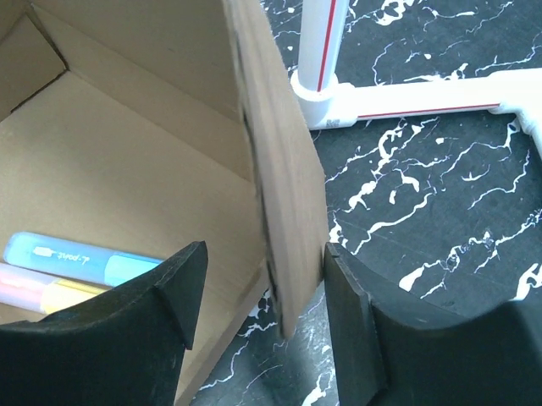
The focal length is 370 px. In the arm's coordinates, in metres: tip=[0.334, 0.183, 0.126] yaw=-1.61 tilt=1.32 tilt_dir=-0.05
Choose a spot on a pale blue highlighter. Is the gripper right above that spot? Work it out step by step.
Pale blue highlighter: pixel (52, 255)
Where the gripper would land: (265, 302)
Error right in the image ≈ -0.141 m
Error up in the image ≈ 0.027 m
Image right, in the arm's axes = (cos(yaw), sin(yaw)) = (cos(-1.61), sin(-1.61)) = (-0.039, -0.999)
Image up, in the arm's axes = (-sin(yaw), cos(yaw)) = (0.999, -0.039)
Move = error right × image right + error up × image up = -0.141 × (-0.039, -0.999) + 0.027 × (0.999, -0.039) = (0.032, 0.140) m
Target = tip + move = (0.334, 0.183) + (0.032, 0.140) = (0.366, 0.323) m
Distance to move = √(0.032² + 0.140²) = 0.144 m
Lined up (within 0.02 m)? 0.144 ≥ 0.02, so no
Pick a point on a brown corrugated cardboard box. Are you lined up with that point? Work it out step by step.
Brown corrugated cardboard box: pixel (115, 133)
Where the gripper would land: (265, 302)
Error right in the image ≈ -0.122 m
Error up in the image ≈ 0.134 m
Image right, in the arm's axes = (cos(yaw), sin(yaw)) = (cos(-1.61), sin(-1.61)) = (-0.039, -0.999)
Image up, in the arm's axes = (-sin(yaw), cos(yaw)) = (0.999, -0.039)
Move = error right × image right + error up × image up = -0.122 × (-0.039, -0.999) + 0.134 × (0.999, -0.039) = (0.139, 0.117) m
Target = tip + move = (0.334, 0.183) + (0.139, 0.117) = (0.473, 0.300) m
Distance to move = √(0.139² + 0.117²) = 0.182 m
Lined up (within 0.02 m)? 0.182 ≥ 0.02, so no
